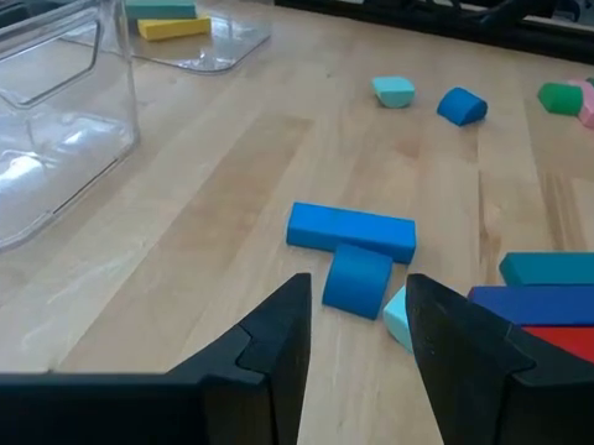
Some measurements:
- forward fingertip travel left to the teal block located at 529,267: 0.11 m
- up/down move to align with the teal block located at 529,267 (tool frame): 0.04 m down
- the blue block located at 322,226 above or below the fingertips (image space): above
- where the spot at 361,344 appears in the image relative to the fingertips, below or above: below
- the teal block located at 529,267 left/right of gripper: right
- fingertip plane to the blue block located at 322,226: 0.12 m
